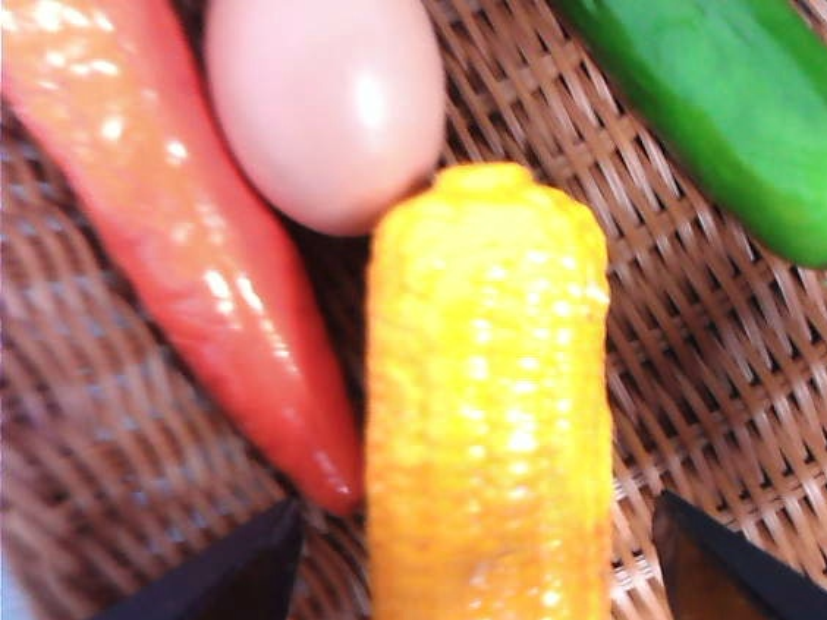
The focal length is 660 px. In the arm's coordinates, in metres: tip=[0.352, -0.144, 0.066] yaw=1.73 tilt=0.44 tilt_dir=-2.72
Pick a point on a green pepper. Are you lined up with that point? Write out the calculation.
Green pepper: pixel (794, 138)
Where the gripper would land: (485, 512)
Gap right in the image ≈ 0.054 m
Gap up in the image ≈ 0.065 m
Image right, in the arm's axes = (cos(yaw), sin(yaw)) = (cos(1.73), sin(1.73)) = (-0.159, 0.987)
Image up, in the arm's axes = (-sin(yaw), cos(yaw)) = (-0.987, -0.159)
Move = gap right · image right + gap up · image up = 0.054 · (-0.159, 0.987) + 0.065 · (-0.987, -0.159) = (-0.073, 0.043) m
Goal = tip + move = (0.352, -0.144) + (-0.073, 0.043) = (0.279, -0.101) m
Distance to move = √((-0.073)² + 0.043²) = 0.085 m
Lined up (within 0.02 m)? 0.085 ≥ 0.02, so no
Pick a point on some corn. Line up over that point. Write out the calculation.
Corn: pixel (490, 453)
Where the gripper would land: (485, 512)
Gap right in the image ≈ 0.002 m
Gap up in the image ≈ 0.013 m
Image right, in the arm's axes = (cos(yaw), sin(yaw)) = (cos(1.73), sin(1.73)) = (-0.159, 0.987)
Image up, in the arm's axes = (-sin(yaw), cos(yaw)) = (-0.987, -0.159)
Move = gap right · image right + gap up · image up = 0.002 · (-0.159, 0.987) + 0.013 · (-0.987, -0.159) = (-0.013, 0.000) m
Goal = tip + move = (0.352, -0.144) + (-0.013, 0.000) = (0.339, -0.144) m
Distance to move = √((-0.013)² + 0.000²) = 0.013 m
Lined up already (within 0.02 m)? 0.013 < 0.02, so yes
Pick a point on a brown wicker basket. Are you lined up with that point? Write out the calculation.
Brown wicker basket: pixel (773, 395)
Where the gripper would land: (485, 512)
Gap right in the image ≈ 0.060 m
Gap up in the image ≈ 0.022 m
Image right, in the arm's axes = (cos(yaw), sin(yaw)) = (cos(1.73), sin(1.73)) = (-0.159, 0.987)
Image up, in the arm's axes = (-sin(yaw), cos(yaw)) = (-0.987, -0.159)
Move = gap right · image right + gap up · image up = 0.060 · (-0.159, 0.987) + 0.022 · (-0.987, -0.159) = (-0.031, 0.056) m
Goal = tip + move = (0.352, -0.144) + (-0.031, 0.056) = (0.321, -0.088) m
Distance to move = √((-0.031)² + 0.056²) = 0.064 m
Lined up (within 0.02 m)? 0.064 ≥ 0.02, so no
